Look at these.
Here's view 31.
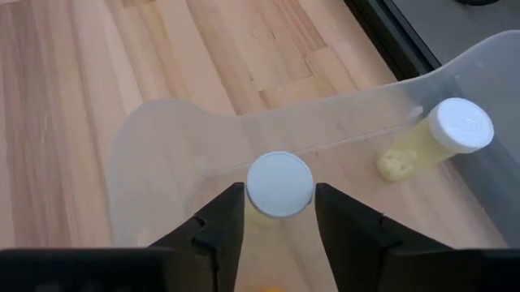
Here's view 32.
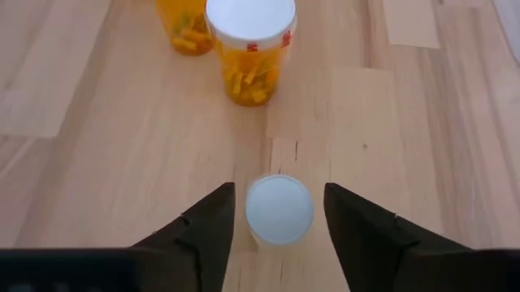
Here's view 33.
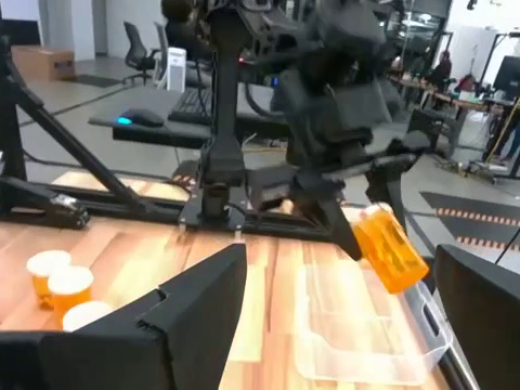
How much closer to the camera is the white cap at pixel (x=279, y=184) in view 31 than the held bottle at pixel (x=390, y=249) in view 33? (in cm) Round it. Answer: 19
